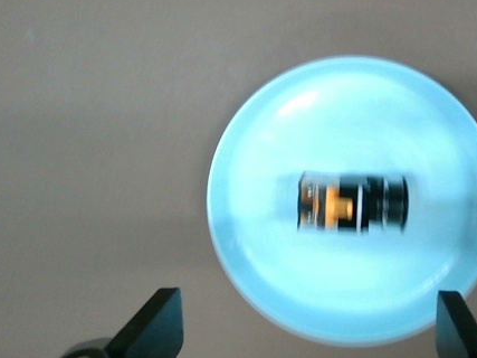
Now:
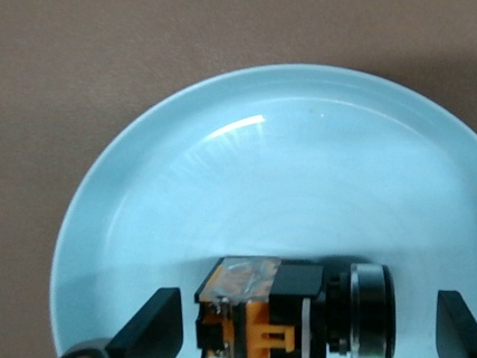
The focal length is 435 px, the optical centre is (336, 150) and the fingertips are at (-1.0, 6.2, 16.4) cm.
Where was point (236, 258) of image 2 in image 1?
[313, 172]
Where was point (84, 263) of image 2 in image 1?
[224, 173]
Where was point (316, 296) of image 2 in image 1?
[365, 186]
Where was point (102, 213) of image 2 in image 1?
[233, 147]
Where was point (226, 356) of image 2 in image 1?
[312, 218]
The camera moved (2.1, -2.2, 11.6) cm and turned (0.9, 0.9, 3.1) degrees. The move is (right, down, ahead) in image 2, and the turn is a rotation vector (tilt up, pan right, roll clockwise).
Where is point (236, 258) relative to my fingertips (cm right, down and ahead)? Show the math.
Same point in image 1: (313, 172)
Lens distortion: small
Corrected for the turn = (313, 172) rotated by (-0.9, -0.9, -3.1) degrees = (308, 180)
Parallax in y = 180 - 258 = -78 px
Pixels from centre = 180 - 150 = 30 px
Depth = (focal length * move down - pixels from centre * move ahead) / parallax = (435 * (-2.2) - 30 * 11.6) / (-78) = (-957 - 348) / (-78) = -1305 / (-78) = 16.7 cm
Right of the camera = (x - centre x) * depth / focal length = (236 - 336) * 16.7 / 435 = -3.8 cm
Down from the camera = (y - centre y) * depth / focal length = (258 - 150) * 16.7 / 435 = 4.1 cm
From the fingertips = (right, down, depth) - fingertips = (-3.8, 4.1, 16.7) - (-1.0, 6.2, 16.4) = (-2.8, -2.1, 0.3) cm
Would closing now pinch that exact spot? no
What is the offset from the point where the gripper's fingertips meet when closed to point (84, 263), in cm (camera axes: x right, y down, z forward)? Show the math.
Same point in image 1: (224, 173)
Lens distortion: small
Corrected for the turn = (224, 173) rotated by (-0.9, -0.9, -3.1) degrees = (218, 186)
Parallax in x = 218 - 84 = 134 px
Pixels from centre = 218 - 336 = -118 px
Depth = (focal length * move right - pixels from centre * move ahead) / parallax = (435 * 2.1 - (-118) * 11.6) / 134 = (913.5 - (-1368.8)) / 134 = 2282.3 / 134 = 17.0 cm
Right of the camera ≈ -10.0 cm
Down from the camera ≈ 4.5 cm
From the fingertips = (right, down, depth) - fingertips = (-10.0, 4.5, 17.0) - (-1.0, 6.2, 16.4) = (-9.0, -1.7, 0.6) cm
Would closing now pinch that exact spot? no
